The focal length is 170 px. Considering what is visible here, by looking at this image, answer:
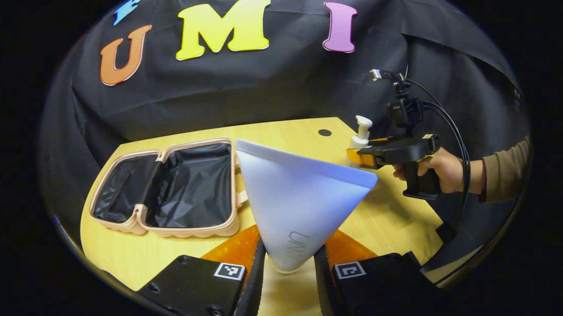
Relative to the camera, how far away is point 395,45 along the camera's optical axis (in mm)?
443

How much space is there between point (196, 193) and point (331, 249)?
0.341 meters

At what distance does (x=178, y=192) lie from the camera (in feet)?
1.089

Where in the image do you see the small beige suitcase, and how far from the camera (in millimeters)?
(189,231), 243 millimeters

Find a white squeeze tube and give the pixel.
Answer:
(298, 202)

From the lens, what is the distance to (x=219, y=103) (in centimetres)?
53.7

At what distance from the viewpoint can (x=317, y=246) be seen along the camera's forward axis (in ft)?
0.258

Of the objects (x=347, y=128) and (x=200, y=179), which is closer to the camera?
(x=200, y=179)

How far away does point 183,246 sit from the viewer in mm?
249

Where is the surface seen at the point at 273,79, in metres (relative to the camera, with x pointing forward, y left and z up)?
(0.521, 0.032, 0.317)

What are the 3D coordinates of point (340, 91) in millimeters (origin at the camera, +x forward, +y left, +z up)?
(606, -245, 315)

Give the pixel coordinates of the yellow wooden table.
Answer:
(392, 218)

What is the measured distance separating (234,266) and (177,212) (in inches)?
12.06

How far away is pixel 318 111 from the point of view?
0.650m

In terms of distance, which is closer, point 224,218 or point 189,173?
point 224,218

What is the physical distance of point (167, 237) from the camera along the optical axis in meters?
0.257

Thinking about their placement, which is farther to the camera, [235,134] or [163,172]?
[235,134]

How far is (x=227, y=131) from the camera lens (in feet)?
1.933

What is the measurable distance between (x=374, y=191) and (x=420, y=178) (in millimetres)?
184

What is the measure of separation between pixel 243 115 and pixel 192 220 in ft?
1.504
